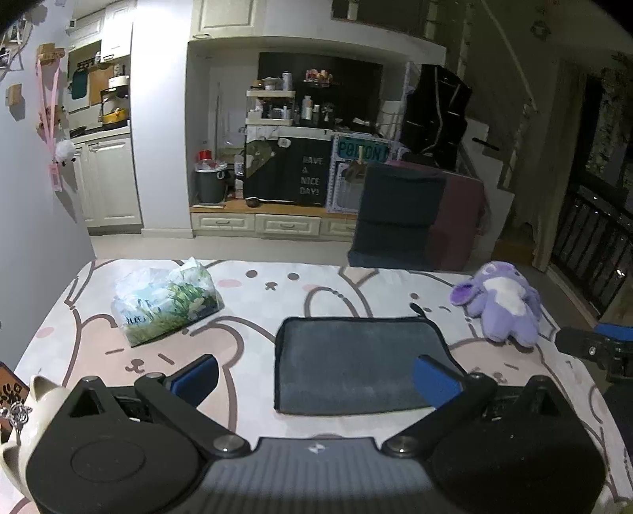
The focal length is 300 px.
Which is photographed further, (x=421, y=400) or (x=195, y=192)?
(x=195, y=192)

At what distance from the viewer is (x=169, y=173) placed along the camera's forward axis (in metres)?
1.842

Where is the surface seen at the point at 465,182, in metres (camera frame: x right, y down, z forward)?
(1.033, -0.730, 1.757)

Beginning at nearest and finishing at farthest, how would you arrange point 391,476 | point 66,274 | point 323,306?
point 391,476
point 323,306
point 66,274

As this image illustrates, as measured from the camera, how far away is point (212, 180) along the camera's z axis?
1.983 m

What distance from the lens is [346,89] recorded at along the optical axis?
1.909m

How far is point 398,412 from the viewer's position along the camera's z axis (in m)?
0.392

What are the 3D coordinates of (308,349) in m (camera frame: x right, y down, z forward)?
(-0.011, 0.096, 0.458)

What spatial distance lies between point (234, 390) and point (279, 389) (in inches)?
2.85

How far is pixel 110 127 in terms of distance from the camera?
1574 millimetres

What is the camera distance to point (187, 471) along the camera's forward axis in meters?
0.047

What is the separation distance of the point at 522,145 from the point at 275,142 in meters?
1.977

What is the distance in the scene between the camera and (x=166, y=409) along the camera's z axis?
0.072 metres

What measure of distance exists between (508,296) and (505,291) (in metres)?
0.015

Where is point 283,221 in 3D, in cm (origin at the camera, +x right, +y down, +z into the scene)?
(-24.0, -49.7, 214.6)

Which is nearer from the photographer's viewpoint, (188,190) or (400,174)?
(400,174)

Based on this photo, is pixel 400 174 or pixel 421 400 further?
pixel 400 174

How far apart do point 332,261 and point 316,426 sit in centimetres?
173.0

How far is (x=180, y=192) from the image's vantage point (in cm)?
194.6

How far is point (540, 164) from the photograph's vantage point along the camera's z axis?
2.172m

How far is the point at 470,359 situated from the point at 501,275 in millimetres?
224

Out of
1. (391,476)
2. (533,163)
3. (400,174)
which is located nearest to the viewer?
(391,476)

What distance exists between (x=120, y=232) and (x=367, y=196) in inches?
83.31
